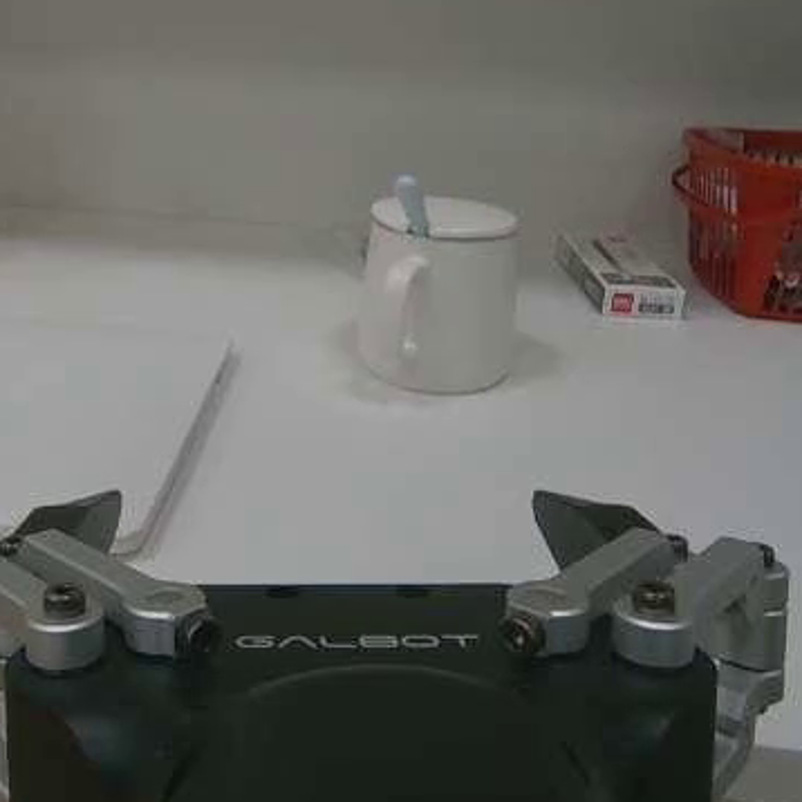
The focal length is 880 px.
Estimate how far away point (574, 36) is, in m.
0.738
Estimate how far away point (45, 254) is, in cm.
71.5
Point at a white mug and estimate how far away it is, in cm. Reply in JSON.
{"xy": [437, 314], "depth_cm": 48.1}
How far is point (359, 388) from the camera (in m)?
0.502
